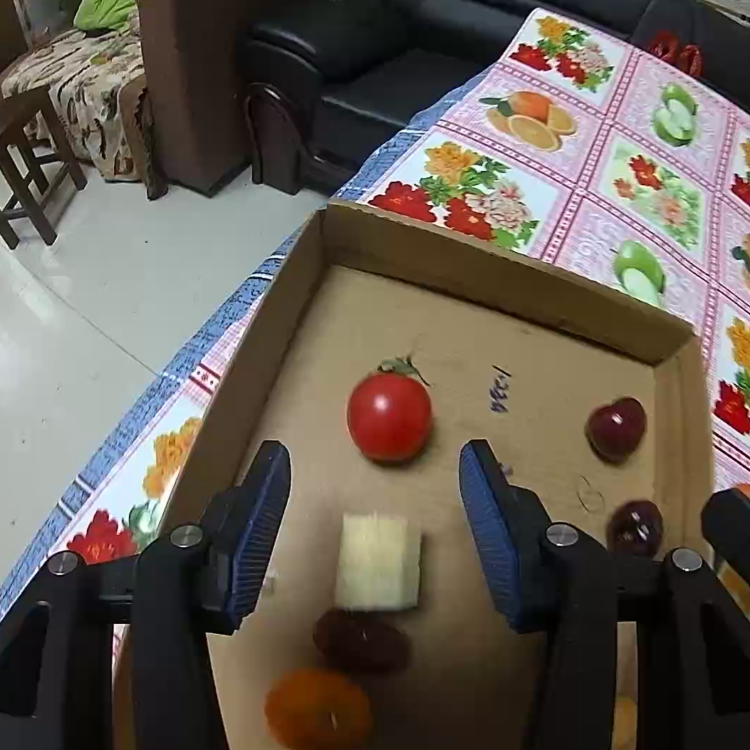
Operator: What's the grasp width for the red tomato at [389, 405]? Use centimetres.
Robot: 3.1 cm
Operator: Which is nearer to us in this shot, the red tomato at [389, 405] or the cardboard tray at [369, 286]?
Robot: the red tomato
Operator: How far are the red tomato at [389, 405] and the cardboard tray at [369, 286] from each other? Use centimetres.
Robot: 7.8 cm
